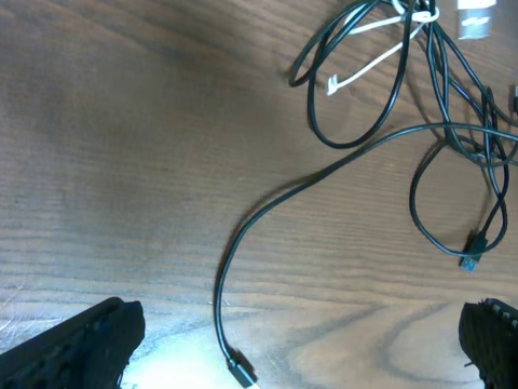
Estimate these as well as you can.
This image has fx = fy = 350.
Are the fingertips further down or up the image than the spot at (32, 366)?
up
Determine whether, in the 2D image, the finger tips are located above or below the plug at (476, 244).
below
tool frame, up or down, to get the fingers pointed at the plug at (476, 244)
down
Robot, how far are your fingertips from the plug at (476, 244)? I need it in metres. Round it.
0.32
